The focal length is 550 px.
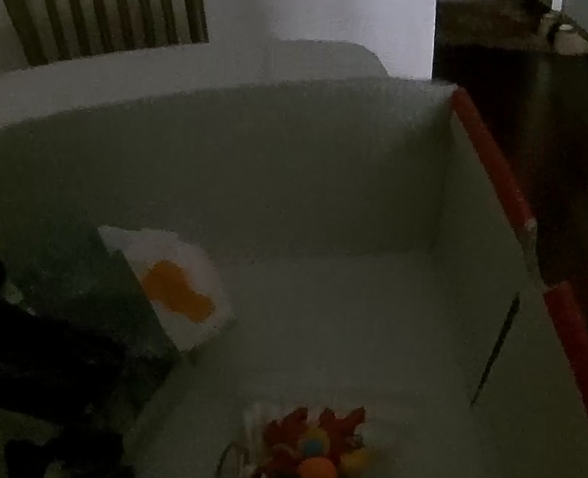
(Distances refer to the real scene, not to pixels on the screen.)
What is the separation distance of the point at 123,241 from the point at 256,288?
96 millimetres

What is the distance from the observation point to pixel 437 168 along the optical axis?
0.893 feet

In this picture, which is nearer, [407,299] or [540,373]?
[540,373]

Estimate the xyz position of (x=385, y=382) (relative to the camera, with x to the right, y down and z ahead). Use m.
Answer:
(0.044, 0.066, 0.252)

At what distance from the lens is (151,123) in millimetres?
255

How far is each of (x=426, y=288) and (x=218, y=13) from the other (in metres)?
1.019

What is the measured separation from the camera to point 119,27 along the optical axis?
1.100 meters

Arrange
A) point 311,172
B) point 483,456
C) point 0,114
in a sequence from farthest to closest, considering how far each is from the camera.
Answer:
point 0,114, point 311,172, point 483,456

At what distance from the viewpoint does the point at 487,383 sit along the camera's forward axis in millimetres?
216

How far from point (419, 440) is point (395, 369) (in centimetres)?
4.0

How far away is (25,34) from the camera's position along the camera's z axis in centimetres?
105.1

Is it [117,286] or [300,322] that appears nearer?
[117,286]

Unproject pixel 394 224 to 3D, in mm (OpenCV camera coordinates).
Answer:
(55, -9, 299)

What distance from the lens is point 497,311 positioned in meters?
0.203

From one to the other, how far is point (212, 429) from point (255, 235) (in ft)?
0.377

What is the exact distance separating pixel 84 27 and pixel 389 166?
40.92 inches

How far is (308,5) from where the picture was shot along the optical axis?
1.155 m

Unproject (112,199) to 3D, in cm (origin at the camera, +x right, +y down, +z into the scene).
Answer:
(-9.3, -2.3, 27.7)

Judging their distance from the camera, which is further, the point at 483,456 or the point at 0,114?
the point at 0,114

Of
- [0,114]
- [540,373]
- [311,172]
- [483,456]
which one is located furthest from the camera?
[0,114]

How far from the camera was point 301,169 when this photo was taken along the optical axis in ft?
0.924

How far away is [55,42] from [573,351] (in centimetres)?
122.0

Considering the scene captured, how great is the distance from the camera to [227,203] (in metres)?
0.291
